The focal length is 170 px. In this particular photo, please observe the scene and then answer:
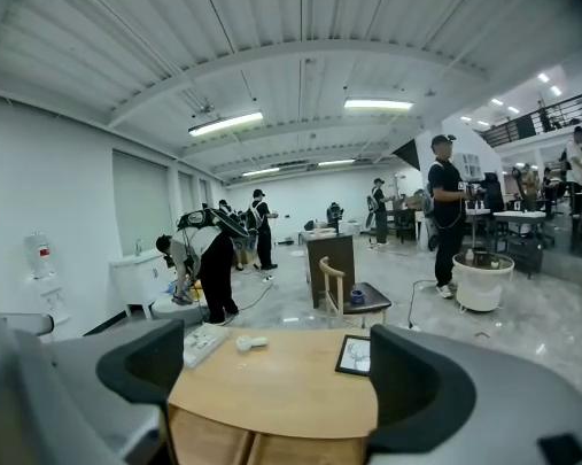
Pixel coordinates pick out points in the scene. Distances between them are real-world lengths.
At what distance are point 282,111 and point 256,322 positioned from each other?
333.2 cm

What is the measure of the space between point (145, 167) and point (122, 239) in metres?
1.545

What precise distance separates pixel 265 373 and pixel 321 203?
519.4 cm

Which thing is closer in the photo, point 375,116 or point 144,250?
point 144,250

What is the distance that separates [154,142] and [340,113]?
360.5 centimetres

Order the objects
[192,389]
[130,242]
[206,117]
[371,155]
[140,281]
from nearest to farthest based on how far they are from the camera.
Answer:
[192,389]
[140,281]
[130,242]
[206,117]
[371,155]

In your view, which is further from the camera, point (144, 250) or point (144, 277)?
point (144, 250)

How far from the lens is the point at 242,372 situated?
52.7 cm

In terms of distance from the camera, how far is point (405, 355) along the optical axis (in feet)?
0.248

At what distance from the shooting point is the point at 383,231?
425.4 cm

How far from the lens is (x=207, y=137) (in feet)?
10.267

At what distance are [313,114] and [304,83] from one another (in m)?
0.978

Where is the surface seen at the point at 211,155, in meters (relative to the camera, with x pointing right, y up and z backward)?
(-2.035, 2.034, -4.060)

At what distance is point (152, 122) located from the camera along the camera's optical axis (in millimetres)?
2038

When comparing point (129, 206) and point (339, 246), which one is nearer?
point (339, 246)

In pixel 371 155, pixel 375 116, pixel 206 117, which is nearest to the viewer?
pixel 206 117

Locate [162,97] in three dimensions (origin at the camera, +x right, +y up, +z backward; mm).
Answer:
(-1466, 1625, -1423)

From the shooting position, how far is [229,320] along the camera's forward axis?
65.78 inches

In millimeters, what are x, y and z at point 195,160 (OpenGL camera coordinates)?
(-2484, 1945, -4022)

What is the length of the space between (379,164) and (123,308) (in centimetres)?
718.4

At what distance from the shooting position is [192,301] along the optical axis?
170.7 centimetres

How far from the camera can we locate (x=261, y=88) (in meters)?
2.078

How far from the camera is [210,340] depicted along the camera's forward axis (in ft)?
2.231
